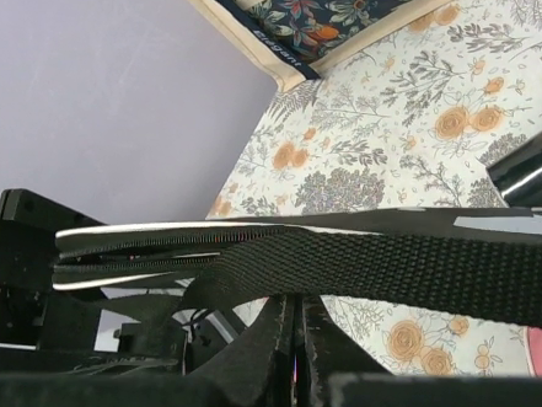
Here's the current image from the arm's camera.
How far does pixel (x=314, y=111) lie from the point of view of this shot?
approximately 720 millimeters
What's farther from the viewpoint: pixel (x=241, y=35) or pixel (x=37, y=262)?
pixel (x=241, y=35)
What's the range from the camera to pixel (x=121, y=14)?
approximately 728 millimeters
